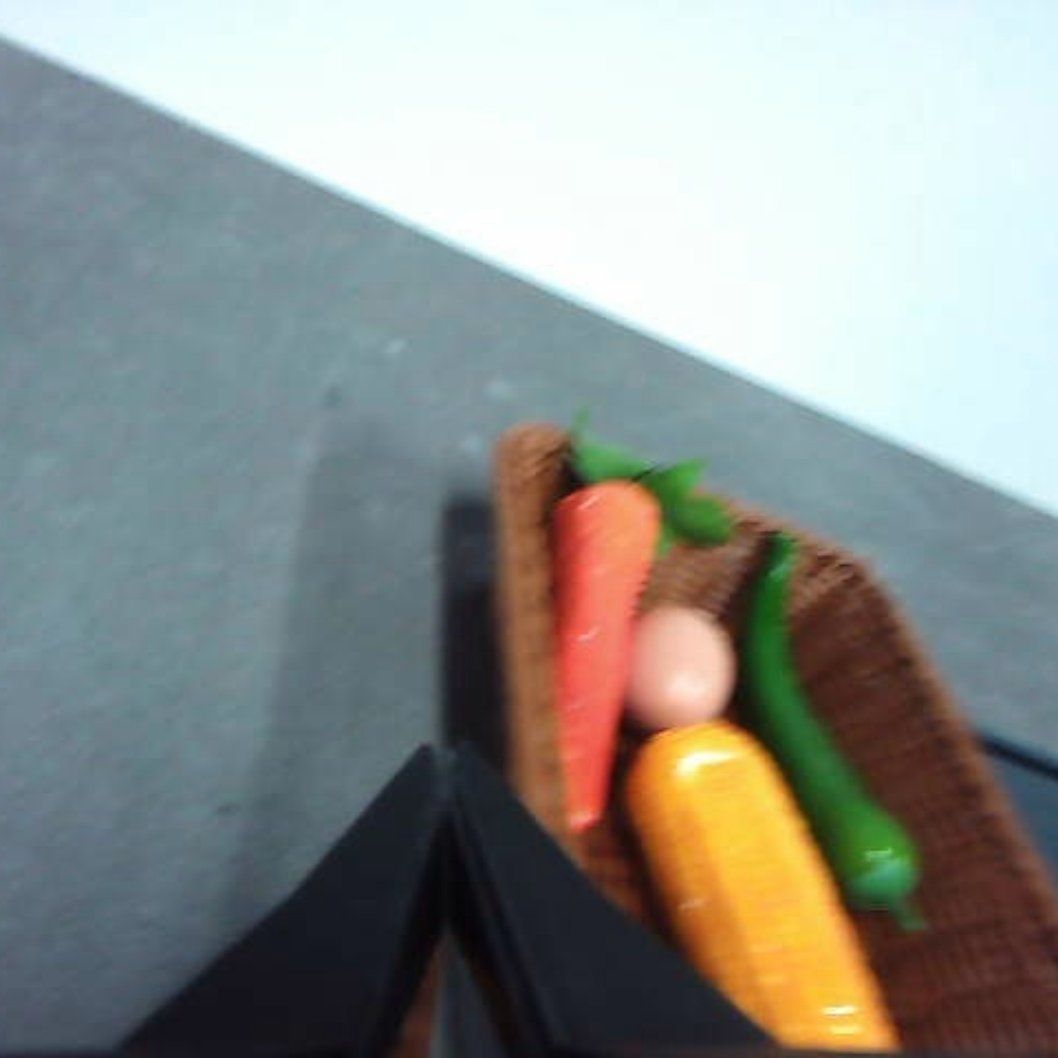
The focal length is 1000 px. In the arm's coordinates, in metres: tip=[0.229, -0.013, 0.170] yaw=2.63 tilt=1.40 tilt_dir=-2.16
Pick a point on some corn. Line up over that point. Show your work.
Corn: pixel (750, 884)
Going straight down, the gripper lands: below the image
Gap right in the image ≈ 0.137 m
Gap up in the image ≈ 0.103 m
Image right, in the arm's axes = (cos(yaw), sin(yaw)) = (cos(2.63), sin(2.63)) = (-0.872, 0.490)
Image up, in the arm's axes = (-sin(yaw), cos(yaw)) = (-0.490, -0.872)
Move = gap right × image right + gap up × image up = 0.137 × (-0.872, 0.490) + 0.103 × (-0.490, -0.872) = (-0.170, -0.023) m
Target = tip + move = (0.229, -0.013) + (-0.170, -0.023) = (0.059, -0.036) m
Length of the move = √((-0.170)² + (-0.023)²) = 0.172 m
Lined up before the move (within 0.02 m)? 0.172 ≥ 0.02, so no
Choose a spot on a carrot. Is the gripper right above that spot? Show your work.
Carrot: pixel (600, 620)
Going straight down, the gripper lands: below the image
Gap right in the image ≈ 0.099 m
Gap up in the image ≈ 0.201 m
Image right, in the arm's axes = (cos(yaw), sin(yaw)) = (cos(2.63), sin(2.63)) = (-0.872, 0.490)
Image up, in the arm's axes = (-sin(yaw), cos(yaw)) = (-0.490, -0.872)
Move = gap right × image right + gap up × image up = 0.099 × (-0.872, 0.490) + 0.201 × (-0.490, -0.872) = (-0.185, -0.127) m
Target = tip + move = (0.229, -0.013) + (-0.185, -0.127) = (0.044, -0.140) m
Length of the move = √((-0.185)² + (-0.127)²) = 0.224 m
Lined up (within 0.02 m)? 0.224 ≥ 0.02, so no
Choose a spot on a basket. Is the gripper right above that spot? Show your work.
Basket: pixel (948, 862)
Going straight down, the gripper lands: below the image
Gap right in the image ≈ 0.235 m
Gap up in the image ≈ 0.151 m
Image right, in the arm's axes = (cos(yaw), sin(yaw)) = (cos(2.63), sin(2.63)) = (-0.872, 0.490)
Image up, in the arm's axes = (-sin(yaw), cos(yaw)) = (-0.490, -0.872)
Move = gap right × image right + gap up × image up = 0.235 × (-0.872, 0.490) + 0.151 × (-0.490, -0.872) = (-0.279, -0.017) m
Target = tip + move = (0.229, -0.013) + (-0.279, -0.017) = (-0.050, -0.030) m
Length of the move = √((-0.279)² + (-0.017)²) = 0.280 m
Lined up (within 0.02 m)? 0.280 ≥ 0.02, so no
